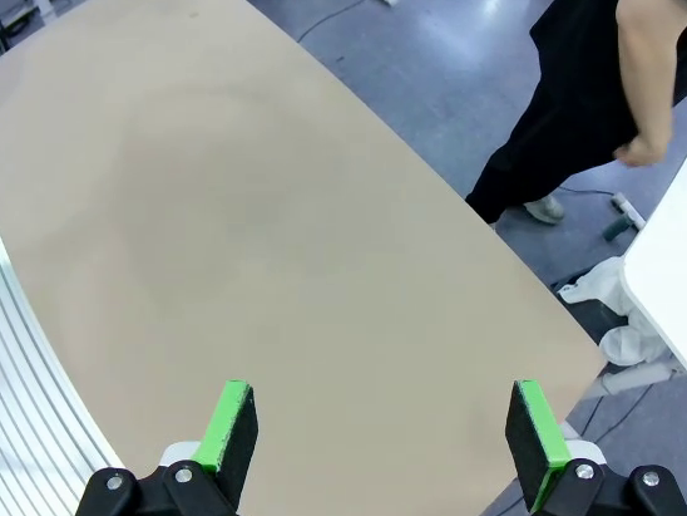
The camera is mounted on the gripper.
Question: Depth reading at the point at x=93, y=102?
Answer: 67.6 cm

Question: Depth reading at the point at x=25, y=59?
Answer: 71.1 cm

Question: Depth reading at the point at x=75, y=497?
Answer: 45.9 cm

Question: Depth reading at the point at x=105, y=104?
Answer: 67.5 cm

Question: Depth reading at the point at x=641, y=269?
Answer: 65.7 cm

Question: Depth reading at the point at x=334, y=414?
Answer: 53.1 cm

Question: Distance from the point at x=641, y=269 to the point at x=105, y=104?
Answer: 95.6 cm

